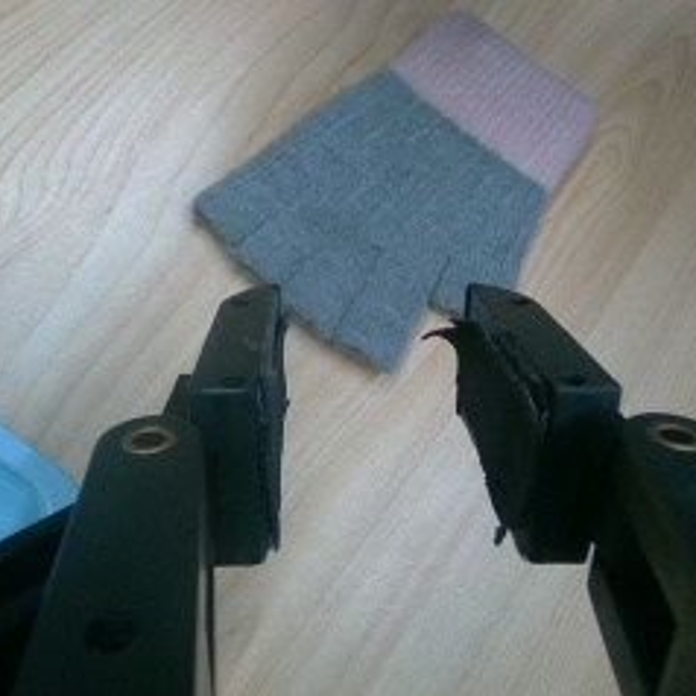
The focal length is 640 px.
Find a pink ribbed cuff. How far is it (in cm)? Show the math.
Position in the image: (519, 109)
Edge pixels: (421, 39), (578, 151)
Span in pixels = √((578 - 421)² + (151 - 39)²) = 193 px
Physical span ≈ 8.5 cm
Depth = focal length × physical span / span in pixels = 640 × 8.5 / 193 = 28.2 cm
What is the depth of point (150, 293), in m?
0.218
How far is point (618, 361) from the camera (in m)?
0.254
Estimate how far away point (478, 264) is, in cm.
25.0
